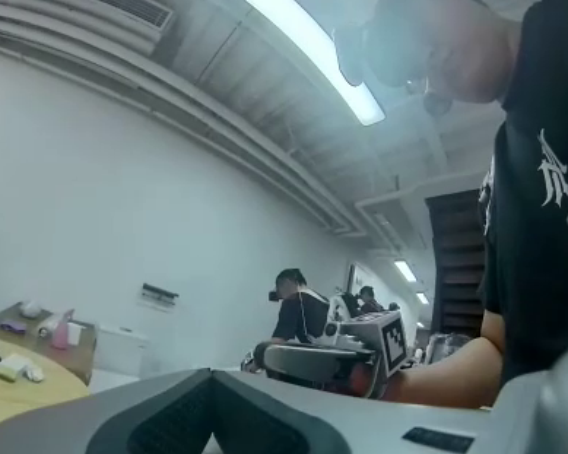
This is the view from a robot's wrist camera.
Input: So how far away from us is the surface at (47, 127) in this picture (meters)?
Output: 0.99 metres
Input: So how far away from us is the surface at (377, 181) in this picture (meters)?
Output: 2.67 metres
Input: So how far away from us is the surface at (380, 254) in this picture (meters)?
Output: 3.88 metres
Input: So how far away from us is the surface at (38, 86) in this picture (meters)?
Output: 0.93 metres
